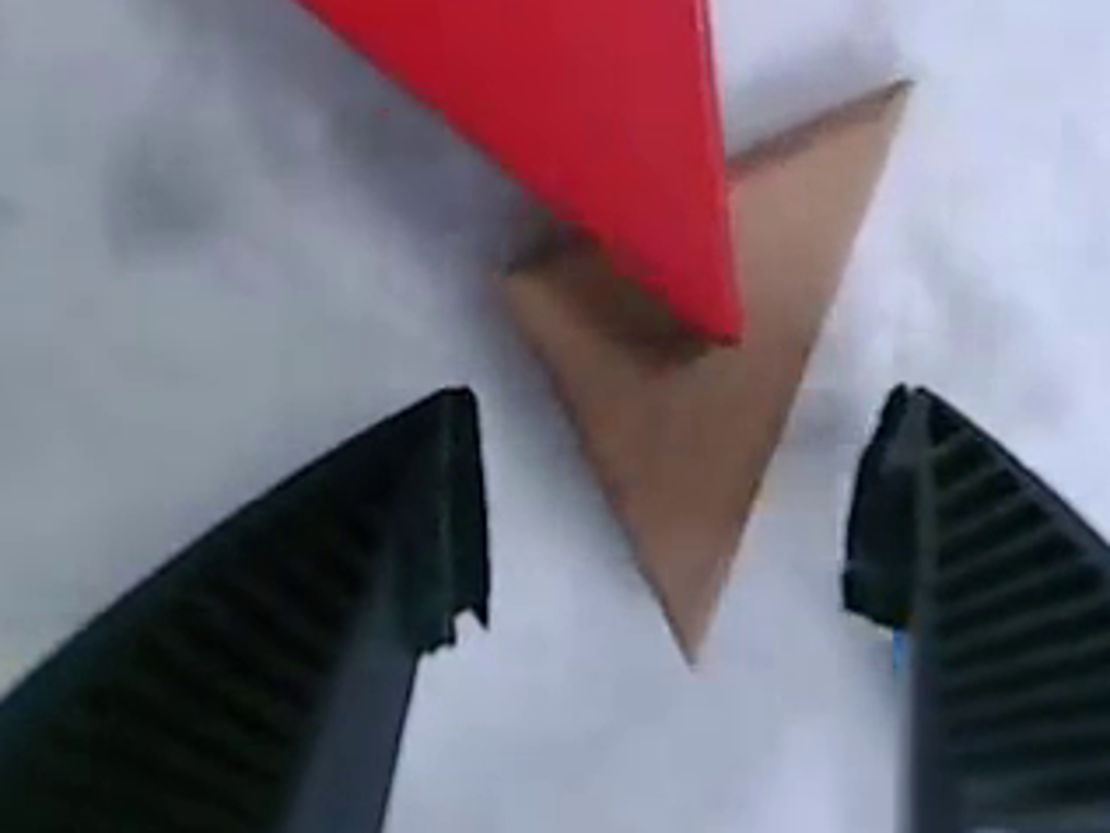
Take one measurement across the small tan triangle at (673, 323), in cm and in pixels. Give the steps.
Real span ~ 2.5 cm
Edge pixels: (515, 263), (803, 373)
Span in pixels = sqrt((803 - 515)**2 + (373 - 263)**2) = 308 px
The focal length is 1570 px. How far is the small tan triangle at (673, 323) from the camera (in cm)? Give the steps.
Depth = focal length * real span / span in pixels = 1570 * 2.5 / 308 = 12.7 cm
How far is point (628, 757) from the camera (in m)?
0.14
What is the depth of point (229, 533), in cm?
11.0
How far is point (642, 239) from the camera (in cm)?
12.1
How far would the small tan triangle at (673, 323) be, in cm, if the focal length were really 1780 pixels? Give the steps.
Depth = focal length * real span / span in pixels = 1780 * 2.5 / 308 = 14.4 cm
